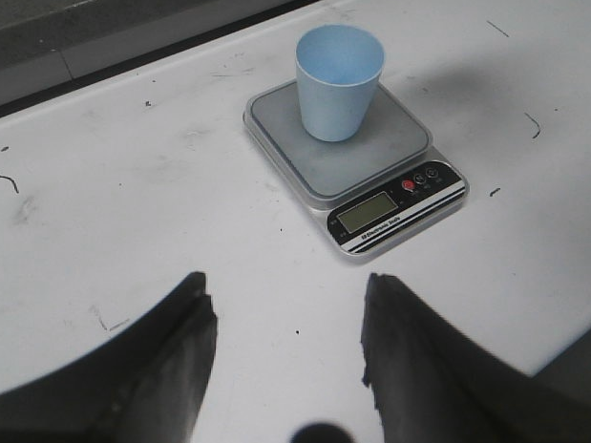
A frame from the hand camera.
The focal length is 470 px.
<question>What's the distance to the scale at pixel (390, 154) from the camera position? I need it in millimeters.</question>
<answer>437 millimeters or so.</answer>
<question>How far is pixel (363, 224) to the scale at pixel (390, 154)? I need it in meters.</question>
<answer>0.076 meters or so.</answer>
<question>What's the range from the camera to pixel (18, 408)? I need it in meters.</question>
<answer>0.065 meters or so.</answer>
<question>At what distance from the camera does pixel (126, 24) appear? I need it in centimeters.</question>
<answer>Estimated at 48.5 centimeters.</answer>
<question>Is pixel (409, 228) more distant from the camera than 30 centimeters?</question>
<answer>Yes</answer>
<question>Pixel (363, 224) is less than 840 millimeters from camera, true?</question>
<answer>Yes</answer>
